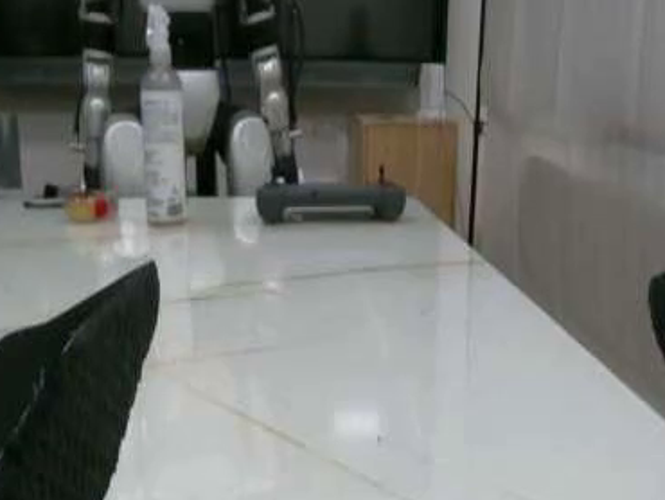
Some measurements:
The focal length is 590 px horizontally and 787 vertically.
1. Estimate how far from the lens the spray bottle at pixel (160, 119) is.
0.775m.
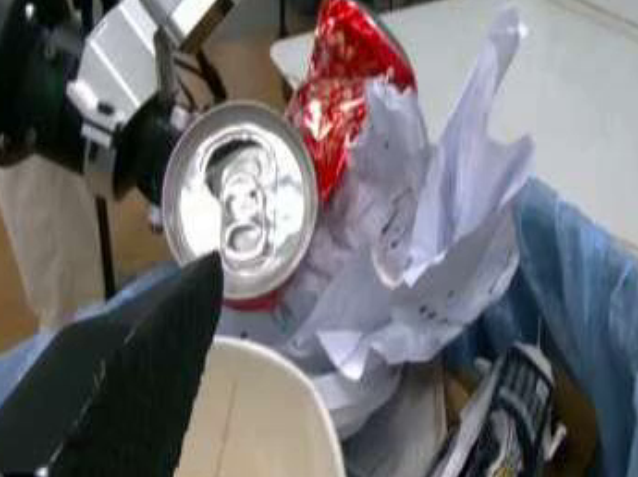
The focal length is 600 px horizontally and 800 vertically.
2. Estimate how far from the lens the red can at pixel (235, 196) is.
0.227m.
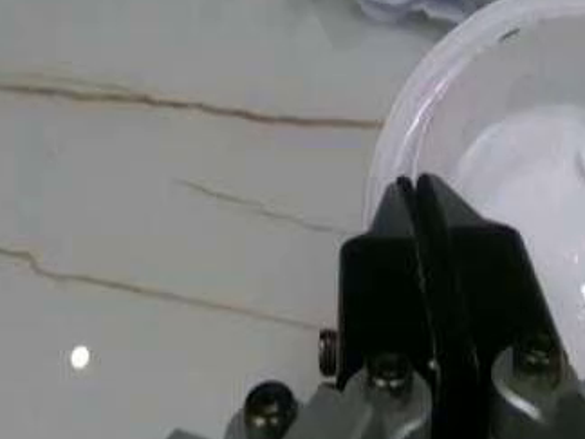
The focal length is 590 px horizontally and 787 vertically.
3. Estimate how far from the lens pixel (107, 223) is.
0.281m.
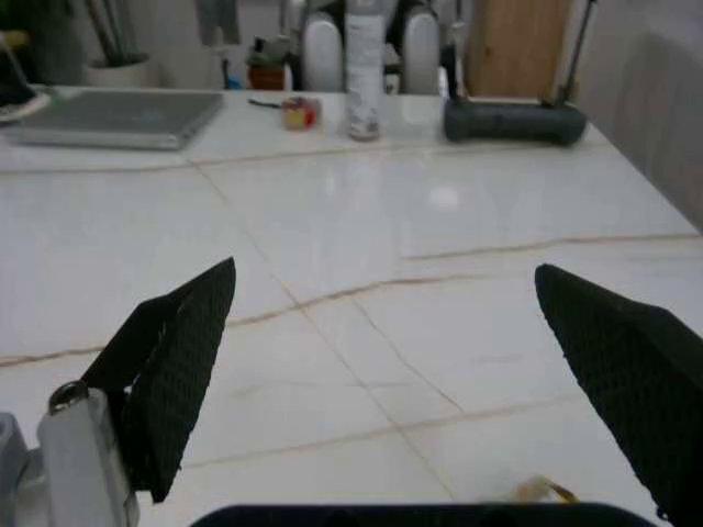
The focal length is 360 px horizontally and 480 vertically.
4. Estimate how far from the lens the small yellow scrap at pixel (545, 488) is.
0.215m.
